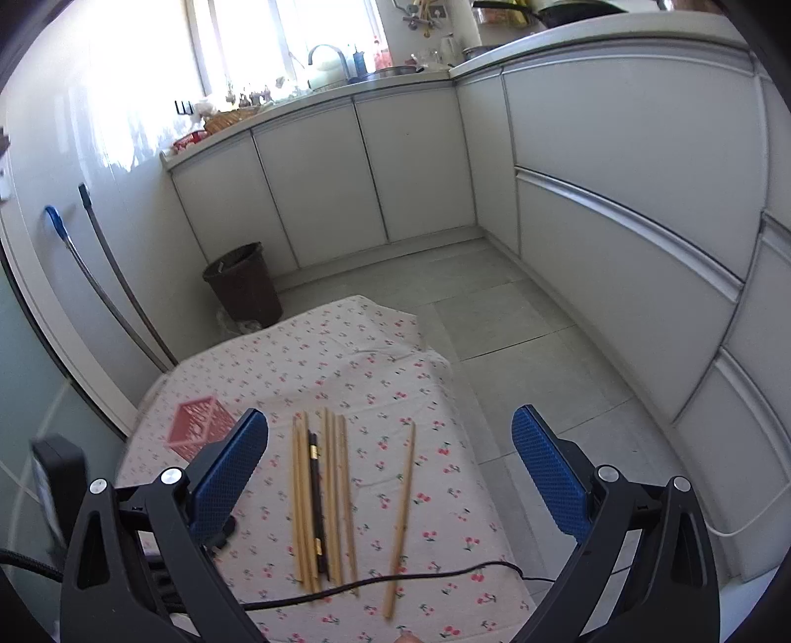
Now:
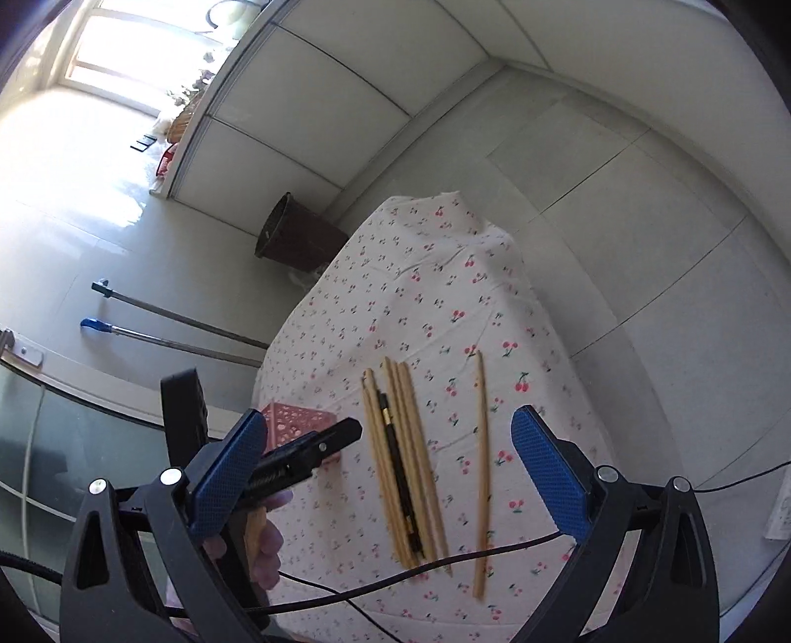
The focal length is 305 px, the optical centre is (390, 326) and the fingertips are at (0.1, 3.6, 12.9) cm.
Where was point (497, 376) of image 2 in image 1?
[425, 441]
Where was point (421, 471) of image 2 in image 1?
[340, 501]
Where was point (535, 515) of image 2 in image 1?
[449, 544]
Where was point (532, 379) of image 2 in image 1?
[452, 448]
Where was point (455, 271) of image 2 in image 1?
[405, 366]
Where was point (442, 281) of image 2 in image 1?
[392, 369]
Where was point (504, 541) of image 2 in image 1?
[417, 566]
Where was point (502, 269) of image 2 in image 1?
[439, 378]
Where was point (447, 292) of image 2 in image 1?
[395, 377]
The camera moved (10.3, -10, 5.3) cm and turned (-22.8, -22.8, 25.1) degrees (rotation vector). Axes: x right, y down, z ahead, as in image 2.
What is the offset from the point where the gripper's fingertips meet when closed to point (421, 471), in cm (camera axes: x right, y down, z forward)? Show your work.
In image 1: (340, 501)
Lens distortion: too large to triangulate
Depth by eye ≈ 28.8 cm
Right of the camera ≈ 3.3 cm
Down from the camera ≈ 14.9 cm
From the fingertips = (right, down, depth) - fingertips = (3.3, 14.9, 28.8) - (0.1, 3.6, 12.9) = (3.2, 11.3, 15.9) cm
Would closing now pinch that exact spot? no
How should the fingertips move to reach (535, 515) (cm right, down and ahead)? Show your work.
In image 1: (449, 544)
Lens distortion: large, but it has little effect on this depth
With the camera's turn undone = (449, 544) rotated by (22.8, 22.8, -25.1) degrees = (638, 352)
Disparity in y = 352 - 515 = -163 px
Pixels from centre = 352 - 326 = 26 px
Depth = (focal length · move down - pixels from centre · move ahead) / disparity = (305 · (-10) - 26 · 5.3) / (-163) = (-3050 - 137.8) / (-163) = -3187.8 / (-163) = 19.6 cm
Right of the camera ≈ 12.0 cm
Down from the camera ≈ 15.6 cm
From the fingertips = (right, down, depth) - fingertips = (12.0, 15.6, 19.6) - (0.1, 3.6, 12.9) = (11.9, 12.0, 6.7) cm
Would closing now pinch that exact spot? no
